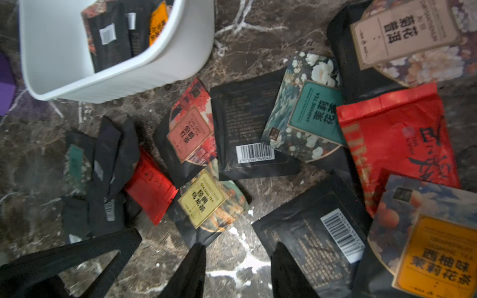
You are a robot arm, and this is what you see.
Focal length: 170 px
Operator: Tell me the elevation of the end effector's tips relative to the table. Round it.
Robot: 0.07 m
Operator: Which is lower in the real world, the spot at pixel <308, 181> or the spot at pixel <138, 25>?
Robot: The spot at pixel <308, 181>
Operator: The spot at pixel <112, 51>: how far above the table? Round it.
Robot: 0.02 m
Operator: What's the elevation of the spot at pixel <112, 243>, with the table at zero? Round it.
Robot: 0.07 m
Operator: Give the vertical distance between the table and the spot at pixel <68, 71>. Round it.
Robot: 0.03 m
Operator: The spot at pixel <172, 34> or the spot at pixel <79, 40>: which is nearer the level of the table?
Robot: The spot at pixel <79, 40>
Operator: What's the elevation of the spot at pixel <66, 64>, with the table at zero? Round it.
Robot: 0.03 m
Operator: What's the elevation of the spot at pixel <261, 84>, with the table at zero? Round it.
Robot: 0.00 m
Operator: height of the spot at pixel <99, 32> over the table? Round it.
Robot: 0.02 m
